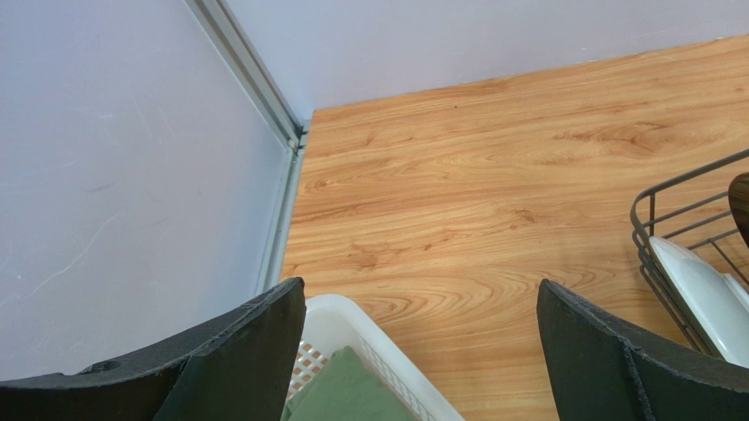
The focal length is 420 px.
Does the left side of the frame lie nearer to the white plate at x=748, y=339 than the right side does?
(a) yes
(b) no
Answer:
b
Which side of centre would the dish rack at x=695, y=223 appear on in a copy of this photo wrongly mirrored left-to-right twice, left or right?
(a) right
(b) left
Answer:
a
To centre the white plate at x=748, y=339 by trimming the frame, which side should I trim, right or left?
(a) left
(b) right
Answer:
a
